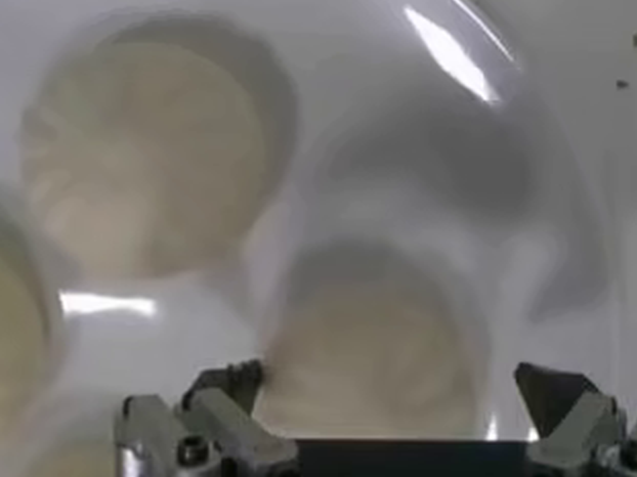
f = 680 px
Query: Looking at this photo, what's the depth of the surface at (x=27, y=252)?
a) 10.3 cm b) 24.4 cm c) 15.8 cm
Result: b
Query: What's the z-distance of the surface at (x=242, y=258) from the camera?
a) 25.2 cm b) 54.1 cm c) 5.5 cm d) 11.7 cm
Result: a
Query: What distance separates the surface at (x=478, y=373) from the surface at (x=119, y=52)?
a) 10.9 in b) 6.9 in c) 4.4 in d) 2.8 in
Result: b
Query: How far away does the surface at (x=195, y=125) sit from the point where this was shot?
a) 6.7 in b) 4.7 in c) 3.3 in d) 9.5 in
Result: d
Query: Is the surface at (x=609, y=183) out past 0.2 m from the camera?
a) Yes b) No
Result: a
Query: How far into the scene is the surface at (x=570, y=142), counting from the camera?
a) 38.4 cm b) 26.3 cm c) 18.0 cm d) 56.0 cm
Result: b
